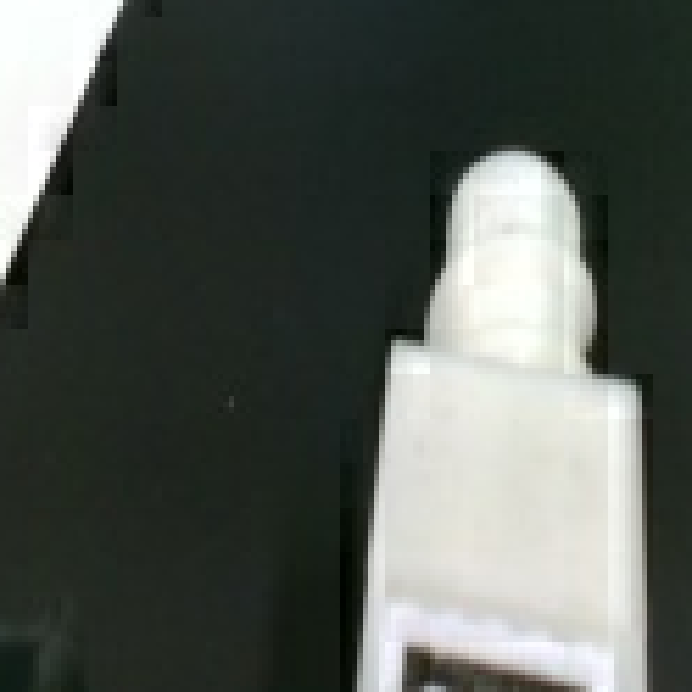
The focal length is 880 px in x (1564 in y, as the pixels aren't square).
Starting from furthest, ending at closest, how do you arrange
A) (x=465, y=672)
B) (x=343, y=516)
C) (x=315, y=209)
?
(x=315, y=209) > (x=343, y=516) > (x=465, y=672)

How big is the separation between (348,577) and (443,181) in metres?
0.049

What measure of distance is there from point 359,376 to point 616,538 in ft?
0.186

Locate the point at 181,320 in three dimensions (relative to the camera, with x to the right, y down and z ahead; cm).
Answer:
(-2.8, -0.3, 15.3)

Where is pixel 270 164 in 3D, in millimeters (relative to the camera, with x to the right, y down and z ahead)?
(-14, -19, 165)

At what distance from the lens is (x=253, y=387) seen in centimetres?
14.7

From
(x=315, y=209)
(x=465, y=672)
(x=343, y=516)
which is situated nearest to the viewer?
(x=465, y=672)

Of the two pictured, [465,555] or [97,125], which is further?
[97,125]

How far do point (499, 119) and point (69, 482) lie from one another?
0.084 m

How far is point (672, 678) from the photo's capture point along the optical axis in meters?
0.125

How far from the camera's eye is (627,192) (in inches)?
6.20

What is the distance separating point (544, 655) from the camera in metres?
0.095

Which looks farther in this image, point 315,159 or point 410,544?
point 315,159

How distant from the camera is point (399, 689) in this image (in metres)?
0.095

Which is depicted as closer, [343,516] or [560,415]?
[560,415]

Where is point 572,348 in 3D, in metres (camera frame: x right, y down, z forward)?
(0.030, 0.000, 0.117)

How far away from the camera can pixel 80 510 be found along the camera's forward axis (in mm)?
141

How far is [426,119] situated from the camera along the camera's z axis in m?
0.167

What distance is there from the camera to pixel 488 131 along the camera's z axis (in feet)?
0.540

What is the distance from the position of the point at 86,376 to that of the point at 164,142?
3.2 centimetres

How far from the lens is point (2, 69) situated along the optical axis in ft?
0.582

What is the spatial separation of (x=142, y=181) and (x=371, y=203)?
0.140ft
